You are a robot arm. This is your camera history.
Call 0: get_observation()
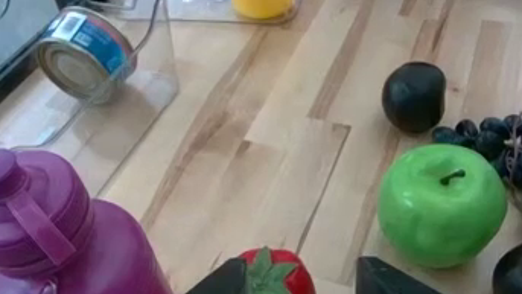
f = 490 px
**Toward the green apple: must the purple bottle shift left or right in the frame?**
right

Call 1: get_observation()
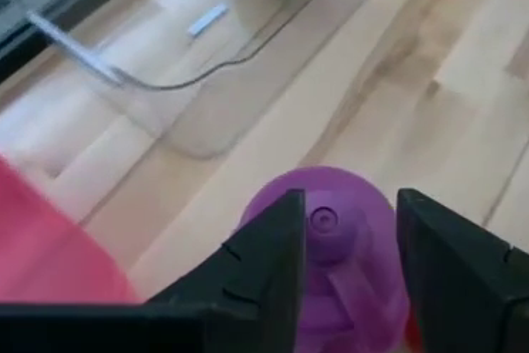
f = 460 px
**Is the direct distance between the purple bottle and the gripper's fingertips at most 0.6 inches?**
no

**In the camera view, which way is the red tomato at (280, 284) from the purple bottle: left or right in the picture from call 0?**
right

